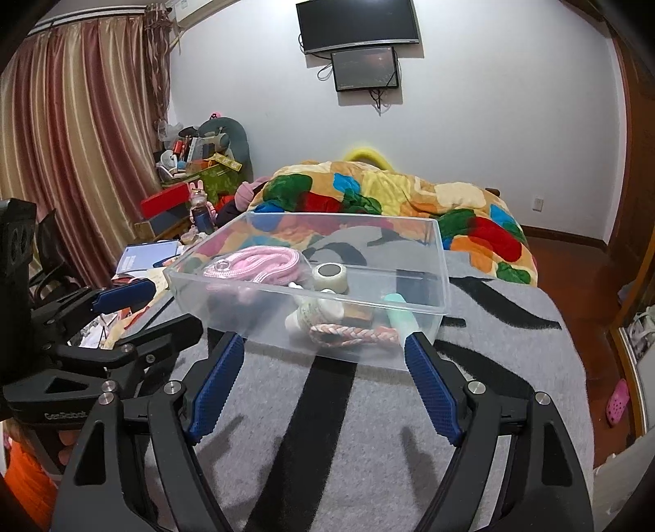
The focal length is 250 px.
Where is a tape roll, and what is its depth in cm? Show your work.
Position in the image: (328, 274)
Edges: (312, 278), (346, 278)
Span in the image = 346 - 312 = 34 px
Actual span ≈ 3.7 cm
Distance from the camera = focal length * actual span / span in the image = 250 * 3.7 / 34 = 27.2 cm
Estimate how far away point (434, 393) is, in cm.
7.9
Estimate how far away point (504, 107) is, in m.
1.02
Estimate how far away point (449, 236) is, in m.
0.60
